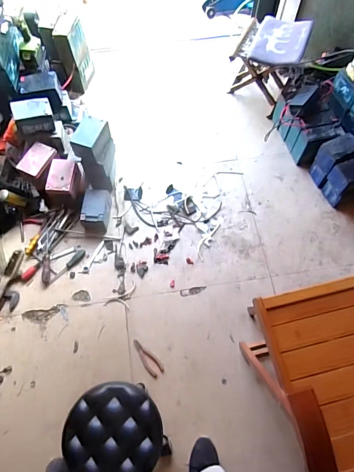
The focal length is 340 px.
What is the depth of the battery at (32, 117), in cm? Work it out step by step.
Endpoints: (12, 116), (53, 116)
Actual size ~ 17.3 cm
Apparent size = 53 - 12 = 41 px
Distance = focal length * actual size / apparent size = 340 * 17.3 / 41 = 143.5 cm
